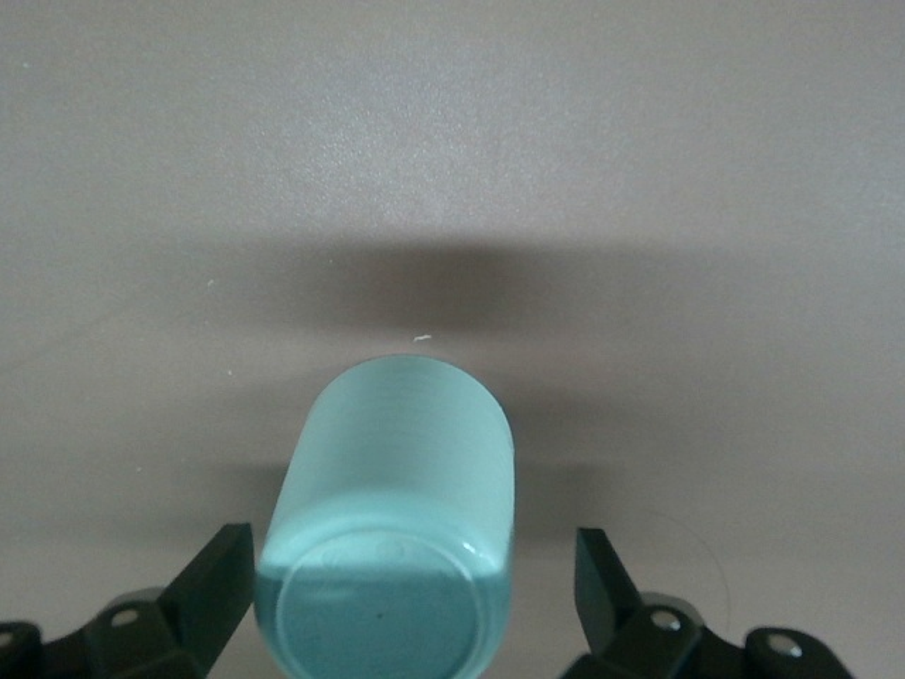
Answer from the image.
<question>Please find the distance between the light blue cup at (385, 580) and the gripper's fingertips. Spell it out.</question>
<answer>five centimetres</answer>
